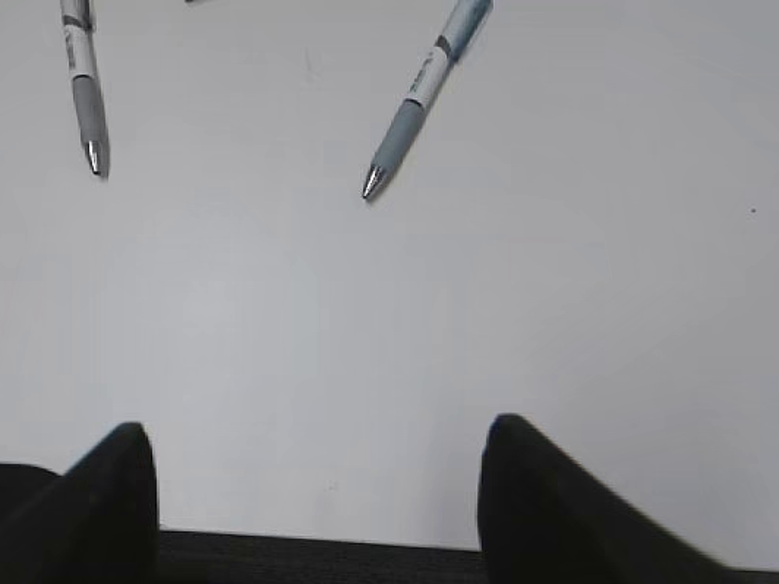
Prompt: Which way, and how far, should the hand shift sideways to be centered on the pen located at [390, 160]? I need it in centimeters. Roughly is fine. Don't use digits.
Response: Right by four centimetres

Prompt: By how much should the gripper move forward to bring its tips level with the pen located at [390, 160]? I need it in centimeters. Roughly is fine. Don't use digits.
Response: Twenty-four centimetres

